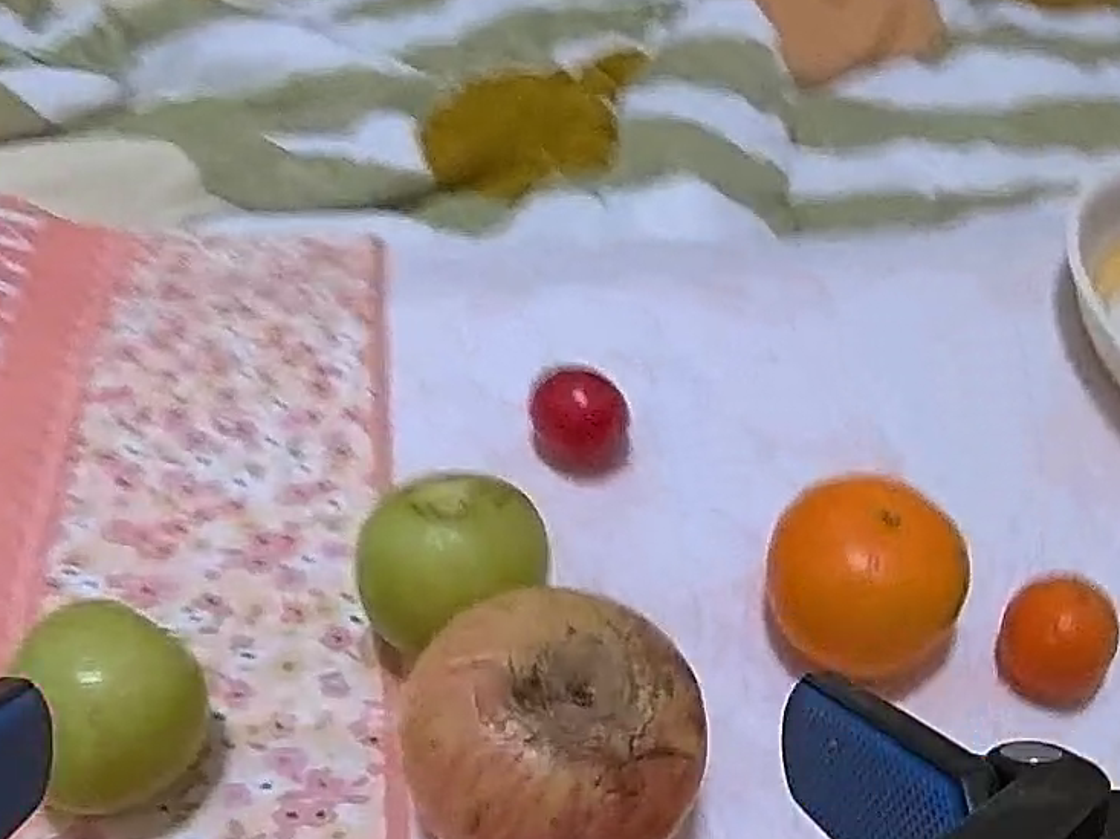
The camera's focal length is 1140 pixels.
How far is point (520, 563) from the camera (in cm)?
29.1
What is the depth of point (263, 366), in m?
0.40
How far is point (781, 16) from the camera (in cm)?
88.3
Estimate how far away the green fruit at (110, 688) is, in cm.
28.9
